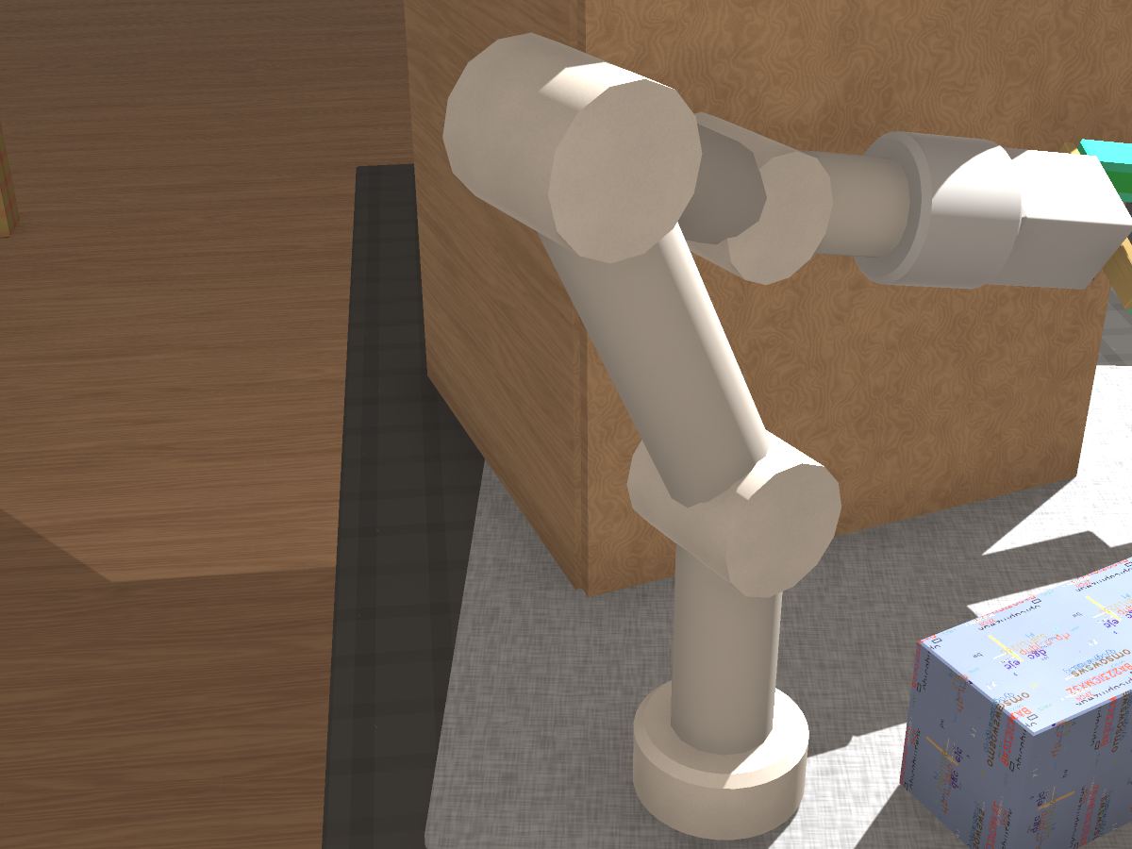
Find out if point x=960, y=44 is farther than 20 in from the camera Yes
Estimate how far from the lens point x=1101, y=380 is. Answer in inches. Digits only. 37.2
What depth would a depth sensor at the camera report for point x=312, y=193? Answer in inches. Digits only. 129.5
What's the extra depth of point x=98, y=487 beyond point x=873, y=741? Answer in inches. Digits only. 63.0
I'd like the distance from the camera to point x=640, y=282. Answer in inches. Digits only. 18.6
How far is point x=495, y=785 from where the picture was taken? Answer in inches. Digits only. 25.2
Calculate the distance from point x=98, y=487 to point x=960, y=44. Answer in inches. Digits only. 71.5
